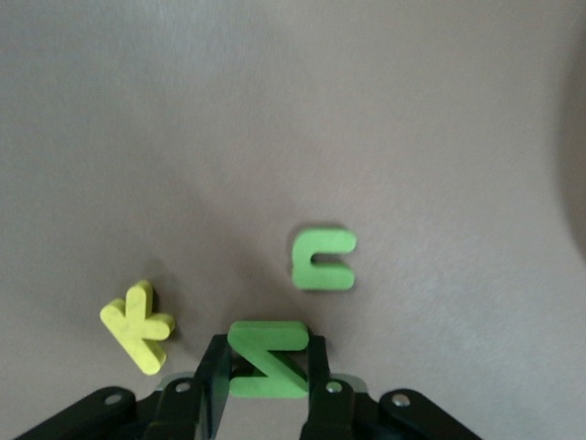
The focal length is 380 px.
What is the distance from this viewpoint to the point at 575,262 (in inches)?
6.11

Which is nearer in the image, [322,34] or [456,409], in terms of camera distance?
[322,34]

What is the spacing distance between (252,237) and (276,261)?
0.013m

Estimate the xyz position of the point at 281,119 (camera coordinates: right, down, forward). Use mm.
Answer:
(-5, -38, 147)

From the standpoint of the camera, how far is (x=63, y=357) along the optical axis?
0.159 m

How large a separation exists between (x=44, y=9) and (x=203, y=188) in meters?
0.087

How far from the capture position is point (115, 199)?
0.151 m

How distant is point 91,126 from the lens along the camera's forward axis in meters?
0.147

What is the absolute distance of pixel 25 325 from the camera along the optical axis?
6.18 inches

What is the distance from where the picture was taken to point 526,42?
144 mm

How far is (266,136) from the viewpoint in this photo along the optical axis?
0.148m

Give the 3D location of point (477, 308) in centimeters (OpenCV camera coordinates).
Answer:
(7.6, 3.7, 15.7)

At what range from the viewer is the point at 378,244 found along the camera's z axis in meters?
0.154

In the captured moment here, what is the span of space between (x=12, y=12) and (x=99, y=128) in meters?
0.051

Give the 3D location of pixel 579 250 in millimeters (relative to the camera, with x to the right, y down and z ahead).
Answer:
(116, 12, 154)

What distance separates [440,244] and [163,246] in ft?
0.365

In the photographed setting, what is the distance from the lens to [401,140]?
5.84 inches

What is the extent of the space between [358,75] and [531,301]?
116 millimetres
